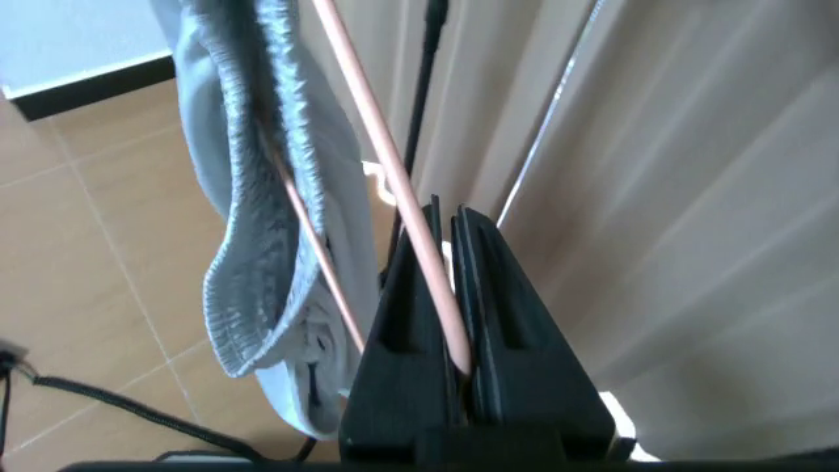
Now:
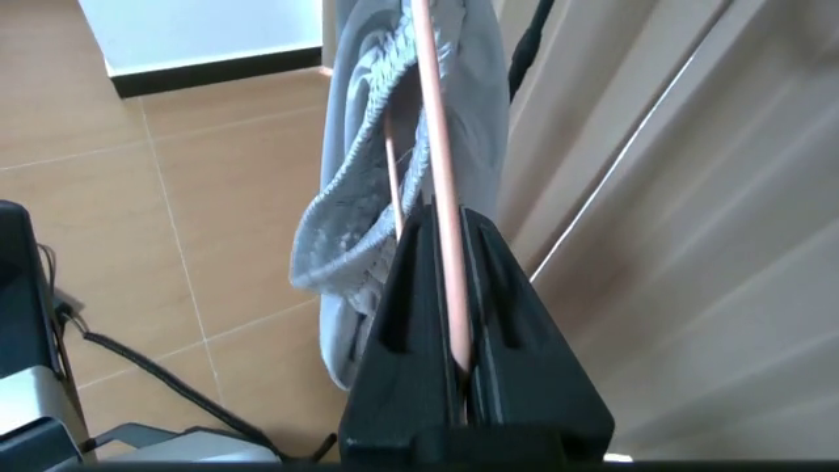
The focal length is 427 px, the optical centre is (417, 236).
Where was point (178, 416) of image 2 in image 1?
[151, 443]
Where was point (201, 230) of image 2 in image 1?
[144, 248]
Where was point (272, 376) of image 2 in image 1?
[245, 385]
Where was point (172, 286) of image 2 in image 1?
[123, 312]
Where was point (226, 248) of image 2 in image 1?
[174, 262]
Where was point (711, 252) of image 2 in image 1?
[654, 184]
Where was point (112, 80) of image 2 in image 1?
[12, 103]
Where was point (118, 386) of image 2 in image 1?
[82, 426]
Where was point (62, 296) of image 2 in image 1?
[1, 346]
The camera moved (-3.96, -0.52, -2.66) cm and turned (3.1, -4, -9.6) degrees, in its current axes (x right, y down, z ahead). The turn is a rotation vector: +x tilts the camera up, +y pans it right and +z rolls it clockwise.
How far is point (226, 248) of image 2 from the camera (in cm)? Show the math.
Same point in image 1: (174, 262)
Lens distortion: small
Without the rotation = (174, 262) rotated by (-3.1, 4, 9.6) degrees = (209, 247)
Disparity in x = 209 − 226 = -17 px
Pixels from centre = 209 − 417 = -208 px
Depth = (focal length × move right − pixels from centre × move ahead) / disparity = (427 × (-3.96) − (-208) × (-2.66)) / (-17) = (-1690.92 − 553.28) / (-17) = -2244.2 / (-17) = 132.0 cm
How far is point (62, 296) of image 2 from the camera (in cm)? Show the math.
Same point in image 1: (1, 346)
Lens distortion: small
Without the rotation = (1, 346) rotated by (-3.1, 4, 9.6) degrees = (38, 298)
Disparity in x = 38 − 62 = -24 px
Pixels from centre = 38 − 417 = -379 px
Depth = (focal length × move right − pixels from centre × move ahead) / disparity = (427 × (-3.96) − (-379) × (-2.66)) / (-24) = (-1690.92 − 1008.14) / (-24) = -2699.06 / (-24) = 112.5 cm
